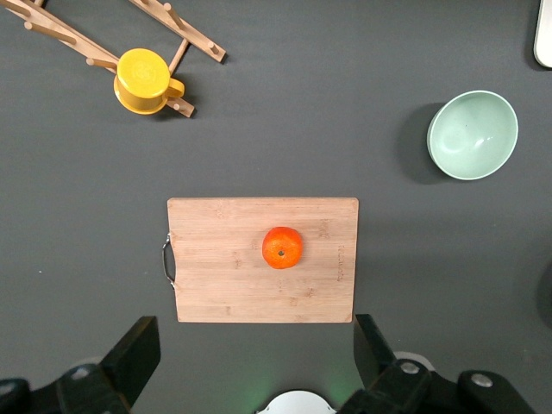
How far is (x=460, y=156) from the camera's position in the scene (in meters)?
0.556

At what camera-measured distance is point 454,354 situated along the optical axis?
2.156 ft

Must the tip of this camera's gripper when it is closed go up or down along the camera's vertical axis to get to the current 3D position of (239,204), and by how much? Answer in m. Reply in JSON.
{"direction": "up", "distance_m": 0.072}

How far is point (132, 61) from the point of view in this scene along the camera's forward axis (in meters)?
0.433

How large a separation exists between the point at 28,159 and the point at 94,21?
0.849 feet

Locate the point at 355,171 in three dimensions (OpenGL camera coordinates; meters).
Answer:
(0.132, 0.068, -0.574)

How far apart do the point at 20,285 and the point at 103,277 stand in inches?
6.35

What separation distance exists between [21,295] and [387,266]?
2.274ft

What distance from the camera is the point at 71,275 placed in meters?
0.622

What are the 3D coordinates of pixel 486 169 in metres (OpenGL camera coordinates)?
(0.331, 0.066, -0.530)

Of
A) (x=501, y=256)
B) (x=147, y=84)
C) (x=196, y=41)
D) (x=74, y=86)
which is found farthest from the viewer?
(x=501, y=256)

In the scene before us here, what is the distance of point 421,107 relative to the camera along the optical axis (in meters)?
0.549

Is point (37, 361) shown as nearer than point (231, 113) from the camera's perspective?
No

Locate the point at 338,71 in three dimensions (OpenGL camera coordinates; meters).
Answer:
(0.097, 0.225, -0.537)

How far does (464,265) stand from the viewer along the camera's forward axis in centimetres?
61.3

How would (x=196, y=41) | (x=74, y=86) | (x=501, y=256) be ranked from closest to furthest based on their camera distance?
(x=196, y=41), (x=74, y=86), (x=501, y=256)

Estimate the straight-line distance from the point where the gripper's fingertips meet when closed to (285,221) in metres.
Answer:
0.423

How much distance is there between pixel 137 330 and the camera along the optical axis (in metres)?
0.134

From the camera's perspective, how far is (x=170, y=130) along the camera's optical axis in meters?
0.560

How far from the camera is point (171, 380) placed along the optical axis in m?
0.675

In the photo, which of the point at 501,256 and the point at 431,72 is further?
the point at 501,256

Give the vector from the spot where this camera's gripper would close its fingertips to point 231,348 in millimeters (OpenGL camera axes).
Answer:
(-82, -208, -492)

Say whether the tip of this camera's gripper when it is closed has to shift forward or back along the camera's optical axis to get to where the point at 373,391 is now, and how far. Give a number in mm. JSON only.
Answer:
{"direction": "back", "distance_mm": 75}

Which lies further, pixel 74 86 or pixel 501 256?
pixel 501 256

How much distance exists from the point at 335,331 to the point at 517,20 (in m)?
0.605

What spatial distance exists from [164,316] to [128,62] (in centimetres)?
45.0

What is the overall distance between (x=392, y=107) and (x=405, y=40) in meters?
0.104
